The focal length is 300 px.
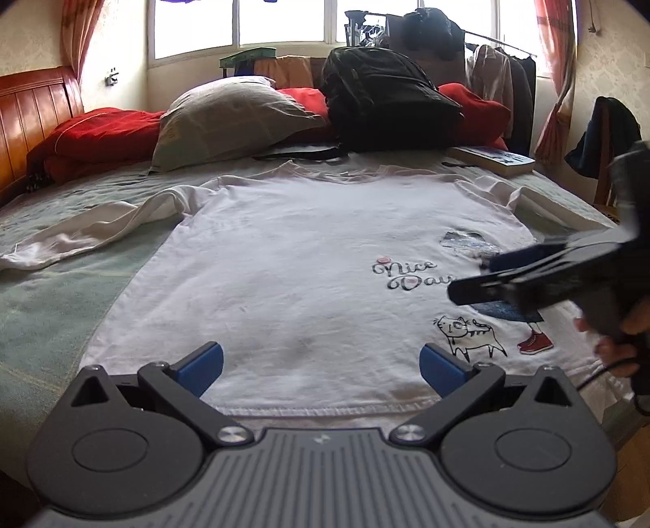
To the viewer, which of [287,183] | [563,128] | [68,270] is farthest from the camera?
[563,128]

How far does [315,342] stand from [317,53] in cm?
255.9

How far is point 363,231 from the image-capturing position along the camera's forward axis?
1.083ft

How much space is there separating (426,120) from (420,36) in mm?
1306

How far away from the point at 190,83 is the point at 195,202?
238.5 cm

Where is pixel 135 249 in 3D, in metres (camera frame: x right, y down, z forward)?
(-0.217, -0.028, 0.304)

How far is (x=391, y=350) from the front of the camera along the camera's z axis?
0.19 m

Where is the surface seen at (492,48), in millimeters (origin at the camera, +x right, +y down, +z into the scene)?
(1142, -1509, 1361)

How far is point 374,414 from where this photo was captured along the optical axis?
6.19 inches

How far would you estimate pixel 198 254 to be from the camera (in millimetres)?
292

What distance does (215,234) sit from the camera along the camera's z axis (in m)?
0.33

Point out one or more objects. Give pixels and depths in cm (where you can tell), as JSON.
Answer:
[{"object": "wooden headboard", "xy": [36, 109]}, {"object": "backpack", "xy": [386, 94], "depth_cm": 60.8}, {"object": "bed", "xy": [61, 293]}, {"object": "pillow", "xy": [228, 118], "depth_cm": 65.6}, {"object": "rack", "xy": [479, 35], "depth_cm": 142.1}, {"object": "bright window", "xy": [280, 20]}]

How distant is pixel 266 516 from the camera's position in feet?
0.12

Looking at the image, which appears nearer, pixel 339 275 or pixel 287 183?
pixel 339 275

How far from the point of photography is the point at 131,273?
0.26m

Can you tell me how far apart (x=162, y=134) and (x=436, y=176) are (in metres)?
0.68

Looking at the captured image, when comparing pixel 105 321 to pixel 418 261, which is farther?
pixel 418 261

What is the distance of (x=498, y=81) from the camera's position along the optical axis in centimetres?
141.2
